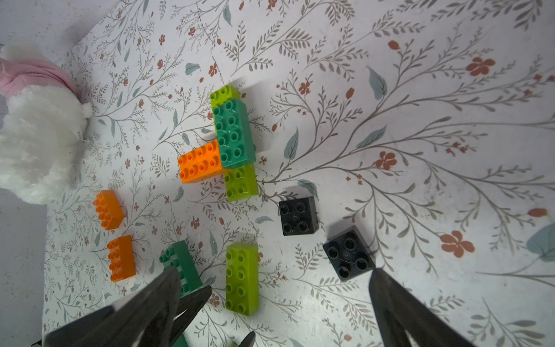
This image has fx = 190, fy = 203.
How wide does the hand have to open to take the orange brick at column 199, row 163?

3.4 cm

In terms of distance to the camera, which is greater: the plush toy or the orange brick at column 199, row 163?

The plush toy

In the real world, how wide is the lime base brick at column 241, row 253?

3.6 cm

